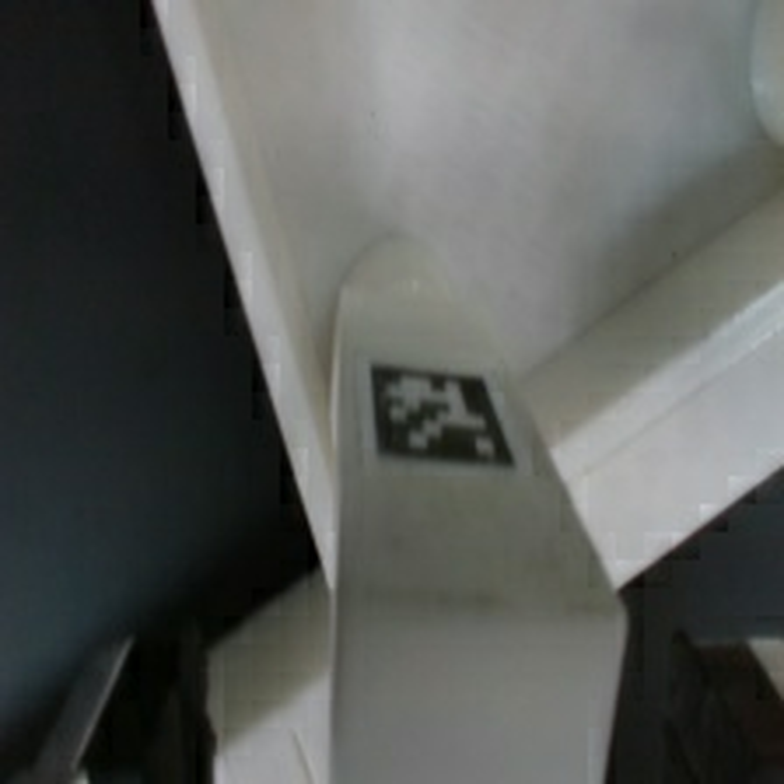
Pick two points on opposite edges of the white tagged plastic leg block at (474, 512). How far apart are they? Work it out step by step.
Real size ≈ 3.0 cm
Opposite edges: (341, 512), (572, 512)
Size in pixels = 572 - 341 = 231 px
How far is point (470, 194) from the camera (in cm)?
14.1
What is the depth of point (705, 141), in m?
0.144
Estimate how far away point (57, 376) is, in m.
0.141
